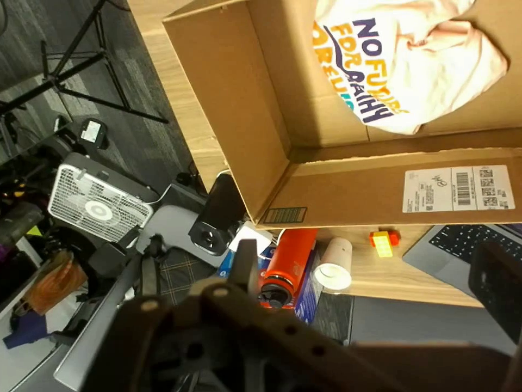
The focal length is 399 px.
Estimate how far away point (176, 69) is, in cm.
85.1
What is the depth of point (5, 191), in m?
2.264
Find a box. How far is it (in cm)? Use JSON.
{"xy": [349, 187], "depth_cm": 68.9}
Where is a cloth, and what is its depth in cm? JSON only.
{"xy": [424, 81], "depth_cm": 65.3}
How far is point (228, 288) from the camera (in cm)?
11.7
